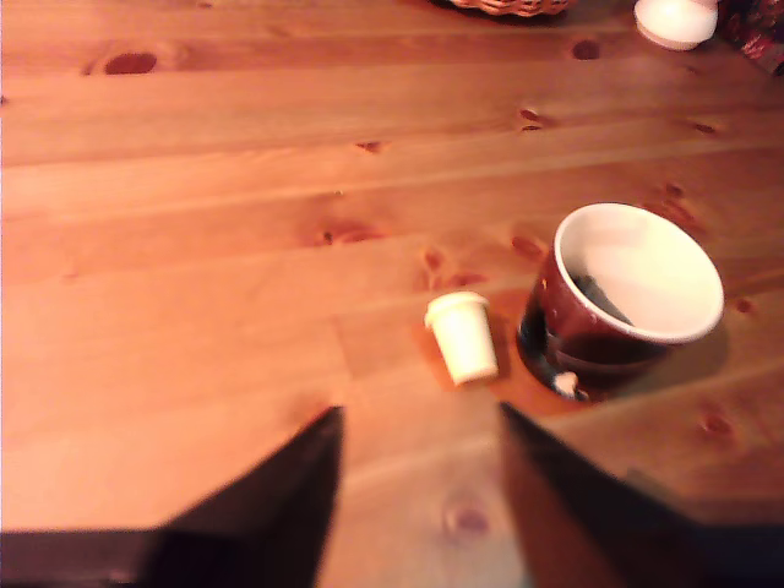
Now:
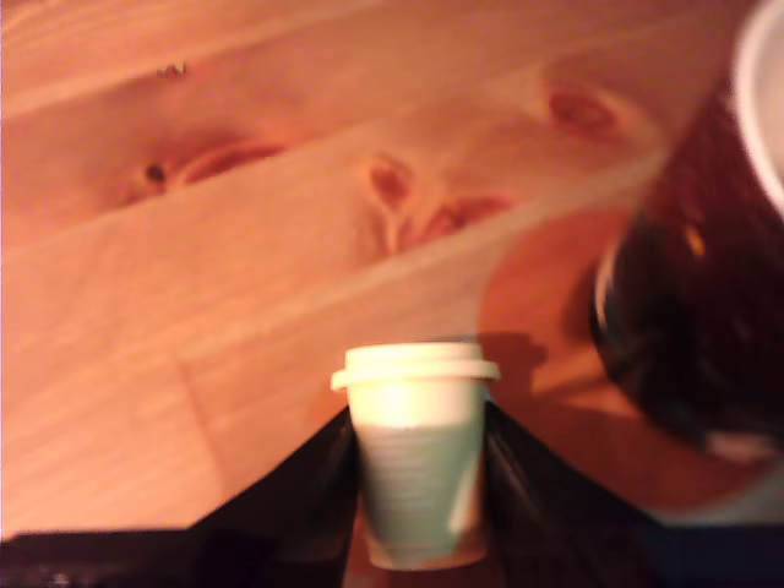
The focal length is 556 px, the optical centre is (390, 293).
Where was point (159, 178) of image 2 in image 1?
[329, 238]
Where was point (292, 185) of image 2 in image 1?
[388, 252]
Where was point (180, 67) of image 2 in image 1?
[342, 193]
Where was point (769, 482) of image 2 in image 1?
[585, 411]
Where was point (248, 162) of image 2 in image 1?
[369, 239]
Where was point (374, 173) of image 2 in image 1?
[426, 254]
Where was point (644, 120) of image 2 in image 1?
hidden
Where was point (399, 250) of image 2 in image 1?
[434, 288]
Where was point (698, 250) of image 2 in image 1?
[546, 286]
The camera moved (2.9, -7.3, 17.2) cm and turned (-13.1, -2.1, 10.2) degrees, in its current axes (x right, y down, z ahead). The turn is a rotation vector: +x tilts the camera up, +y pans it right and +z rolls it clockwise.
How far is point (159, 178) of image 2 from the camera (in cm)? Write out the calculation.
Match in image 1: (329, 238)
Lens distortion: small
With the camera's turn undone = (329, 238) rotated by (13.1, 2.1, -10.2) degrees = (326, 116)
Disparity in x = 326 − 159 = 167 px
Pixels from centre = 326 − 390 = -64 px
Depth = (focal length × move right − pixels from centre × move ahead) / disparity = (556 × 2.9 − (-64) × 17.2) / 167 = (1612.4 − (-1100.8)) / 167 = 2713.2 / 167 = 16.2 cm
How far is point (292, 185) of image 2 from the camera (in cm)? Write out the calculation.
Match in image 1: (388, 252)
Lens distortion: small
With the camera's turn undone = (388, 252) rotated by (13.1, 2.1, -10.2) degrees = (389, 120)
Disparity in x = 389 − 292 = 97 px
Pixels from centre = 389 − 390 = -1 px
Depth = (focal length × move right − pixels from centre × move ahead) / disparity = (556 × 2.9 − (-1) × 17.2) / 97 = (1612.4 − (-17.2)) / 97 = 1629.6 / 97 = 16.8 cm
